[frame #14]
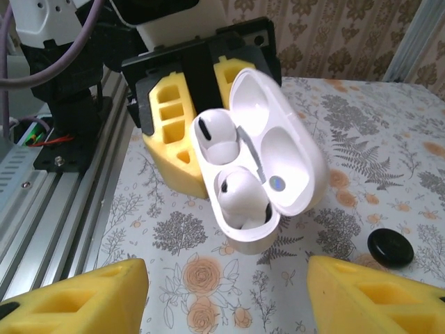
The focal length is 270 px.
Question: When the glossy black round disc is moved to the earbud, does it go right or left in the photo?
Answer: left

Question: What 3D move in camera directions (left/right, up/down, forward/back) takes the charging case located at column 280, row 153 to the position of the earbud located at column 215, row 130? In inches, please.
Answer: left: 0.9 inches, up: 0.3 inches, forward: 0.5 inches

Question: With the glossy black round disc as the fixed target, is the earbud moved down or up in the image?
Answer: down

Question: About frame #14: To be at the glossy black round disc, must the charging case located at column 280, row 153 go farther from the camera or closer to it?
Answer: farther

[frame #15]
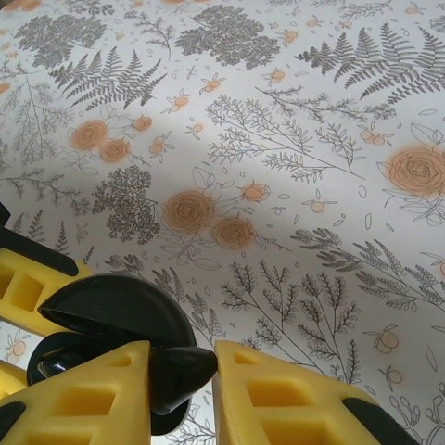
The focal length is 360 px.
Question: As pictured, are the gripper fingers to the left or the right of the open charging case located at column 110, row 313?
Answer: right

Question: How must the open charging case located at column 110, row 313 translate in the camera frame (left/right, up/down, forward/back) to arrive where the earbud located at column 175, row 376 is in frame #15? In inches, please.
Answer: right: 0.7 inches, down: 0.4 inches, back: 0.6 inches

